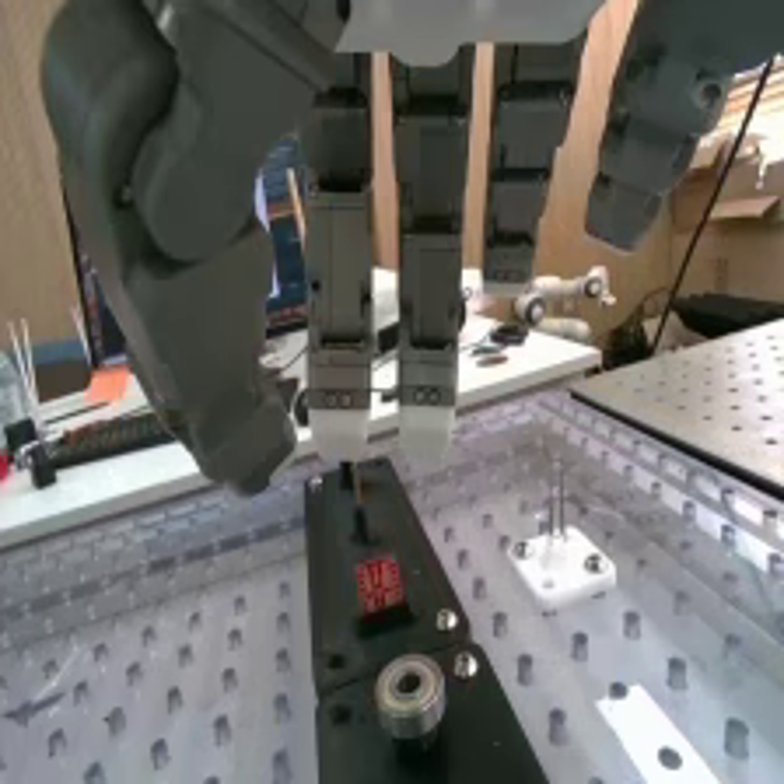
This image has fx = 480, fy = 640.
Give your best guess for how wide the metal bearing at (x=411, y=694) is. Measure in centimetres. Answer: 2.3 centimetres
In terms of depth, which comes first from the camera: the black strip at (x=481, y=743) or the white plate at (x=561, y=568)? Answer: the black strip
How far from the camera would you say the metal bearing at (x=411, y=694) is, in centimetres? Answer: 15.8 centimetres
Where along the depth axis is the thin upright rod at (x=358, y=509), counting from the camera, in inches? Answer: 11.5 inches
